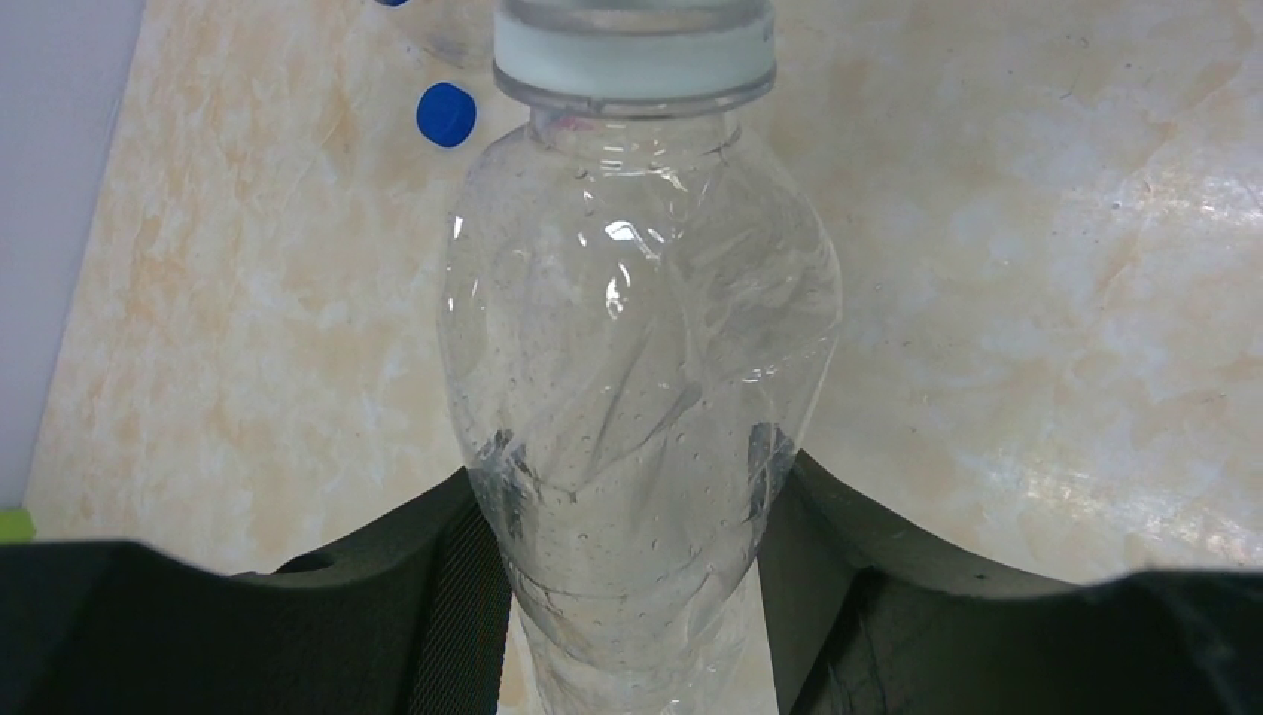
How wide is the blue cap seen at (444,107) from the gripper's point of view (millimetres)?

30 millimetres

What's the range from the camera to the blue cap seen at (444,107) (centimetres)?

32.2 centimetres

